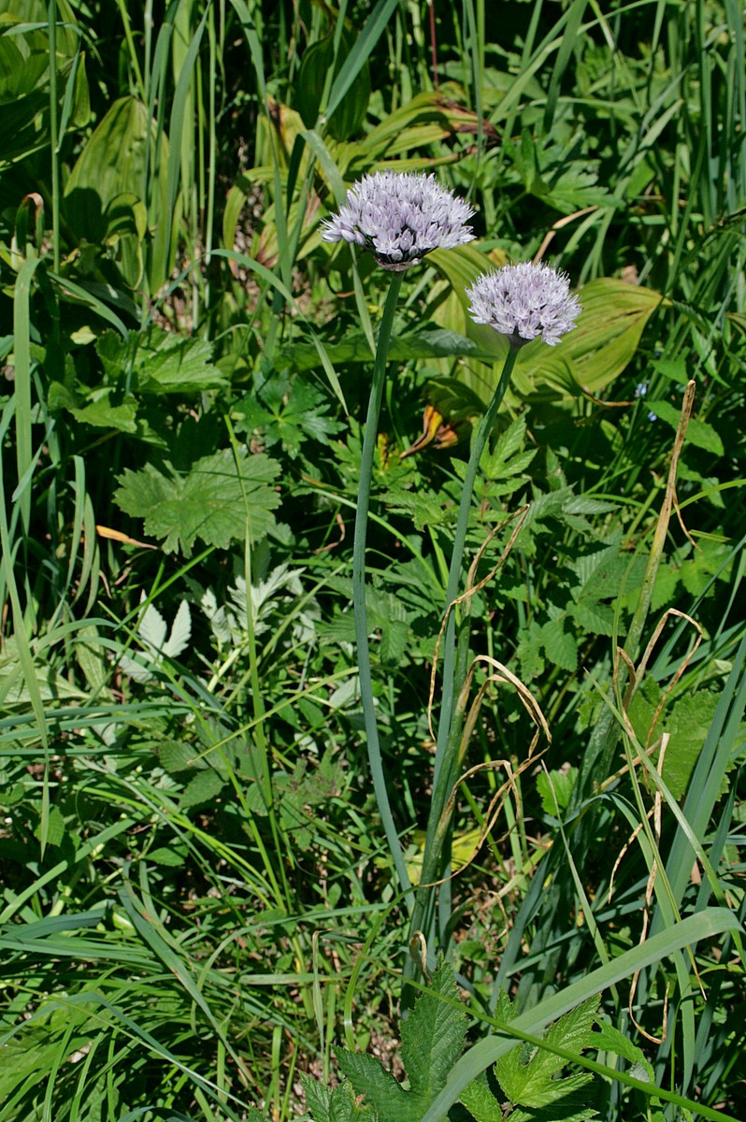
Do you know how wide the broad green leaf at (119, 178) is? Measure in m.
0.04 m.
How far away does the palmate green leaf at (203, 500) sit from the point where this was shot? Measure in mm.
491 mm.
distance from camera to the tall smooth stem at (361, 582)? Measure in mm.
368 mm.
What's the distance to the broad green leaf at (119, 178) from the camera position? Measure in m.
0.54 m.
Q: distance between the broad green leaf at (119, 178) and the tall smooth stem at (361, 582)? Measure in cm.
27 cm.
